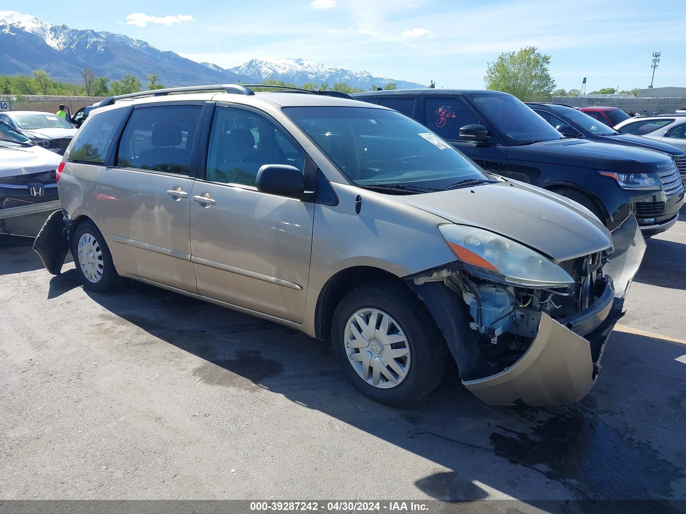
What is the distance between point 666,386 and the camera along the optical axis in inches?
141

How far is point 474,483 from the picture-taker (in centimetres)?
264

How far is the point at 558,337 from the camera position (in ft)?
8.50

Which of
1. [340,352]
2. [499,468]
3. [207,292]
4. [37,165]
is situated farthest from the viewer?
[37,165]

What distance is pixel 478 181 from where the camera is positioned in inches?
153

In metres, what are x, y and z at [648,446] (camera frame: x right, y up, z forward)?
(1.68, -1.04, 2.93)

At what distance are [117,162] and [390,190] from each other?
9.09 feet

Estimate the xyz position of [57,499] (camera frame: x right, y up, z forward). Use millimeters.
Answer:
(-1347, -1148, 2520)

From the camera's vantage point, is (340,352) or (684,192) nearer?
(340,352)

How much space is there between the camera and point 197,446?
2.92m

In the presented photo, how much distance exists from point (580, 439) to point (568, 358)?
2.07 ft

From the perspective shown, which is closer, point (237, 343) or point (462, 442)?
point (462, 442)

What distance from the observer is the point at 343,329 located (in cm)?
337

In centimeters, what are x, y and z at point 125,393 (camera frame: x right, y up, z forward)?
(-141, -89, 347)

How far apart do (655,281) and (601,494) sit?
4175 millimetres

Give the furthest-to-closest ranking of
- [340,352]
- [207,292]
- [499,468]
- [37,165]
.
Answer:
[37,165] → [207,292] → [340,352] → [499,468]

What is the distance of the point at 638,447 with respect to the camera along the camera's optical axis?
2930 millimetres

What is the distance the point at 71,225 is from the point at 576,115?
8.53 meters

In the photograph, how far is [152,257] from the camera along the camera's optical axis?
175 inches

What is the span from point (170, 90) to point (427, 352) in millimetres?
3213

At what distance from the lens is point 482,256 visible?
9.29 feet

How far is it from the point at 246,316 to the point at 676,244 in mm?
6385
